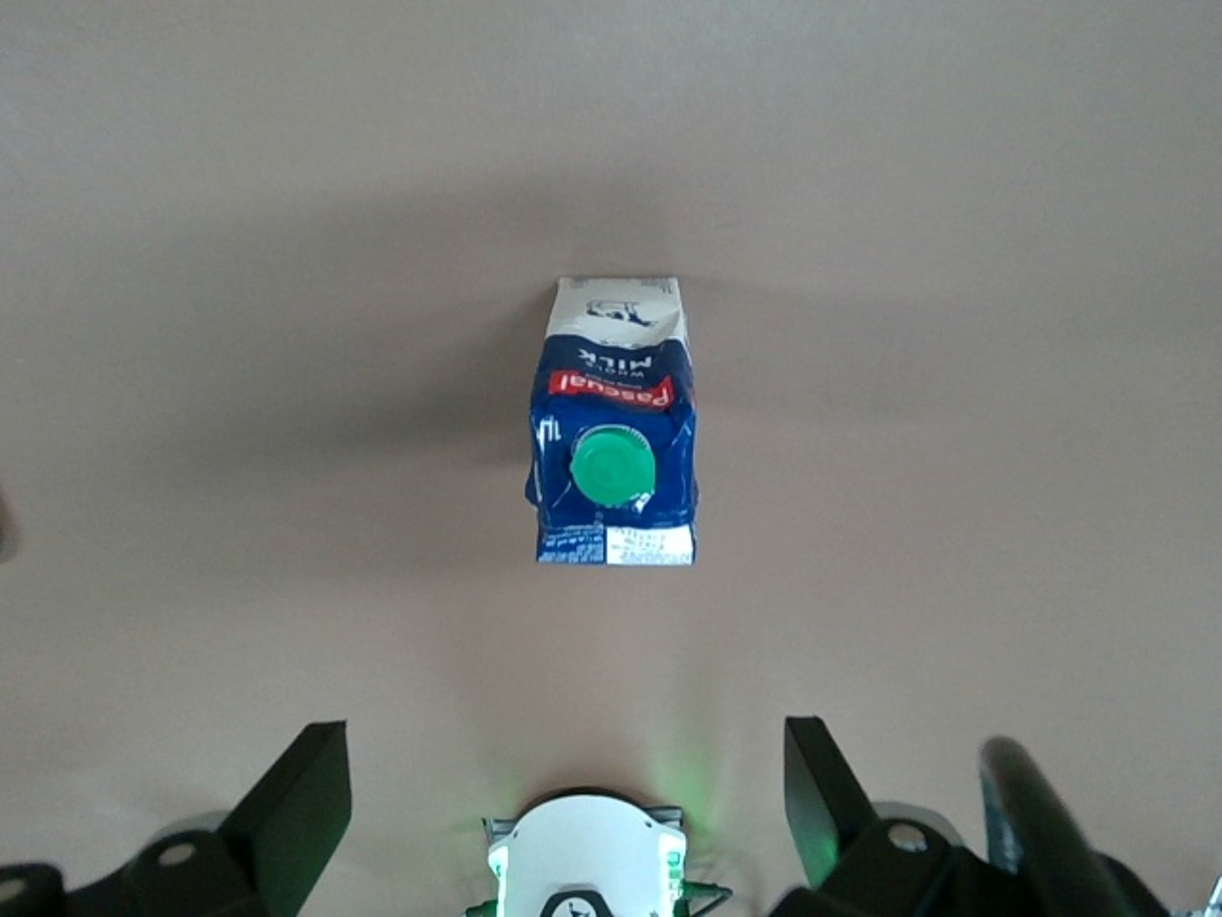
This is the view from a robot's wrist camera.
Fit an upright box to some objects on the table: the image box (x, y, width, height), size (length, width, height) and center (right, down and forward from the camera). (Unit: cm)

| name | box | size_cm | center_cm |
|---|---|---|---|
| blue milk carton | [527, 277, 170, 288] | [8.7, 7.1, 20.2] | [0.2, -3.6, 39.2] |

